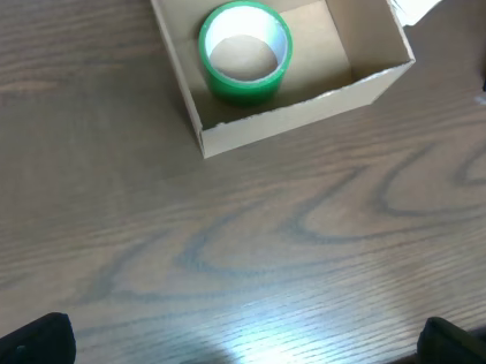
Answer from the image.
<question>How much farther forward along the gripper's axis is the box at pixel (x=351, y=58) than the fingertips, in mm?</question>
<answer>362 mm.</answer>
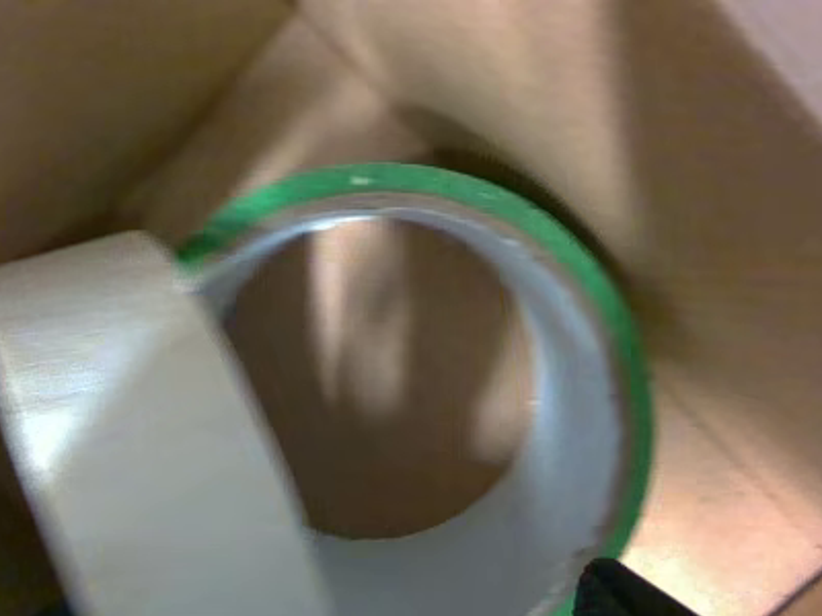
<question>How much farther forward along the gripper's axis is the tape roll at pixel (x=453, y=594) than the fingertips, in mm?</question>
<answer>33 mm.</answer>
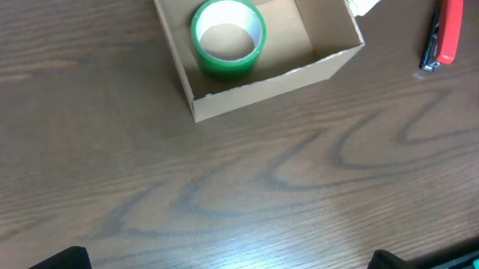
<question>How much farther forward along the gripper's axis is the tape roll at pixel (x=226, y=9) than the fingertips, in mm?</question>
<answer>350 mm.</answer>
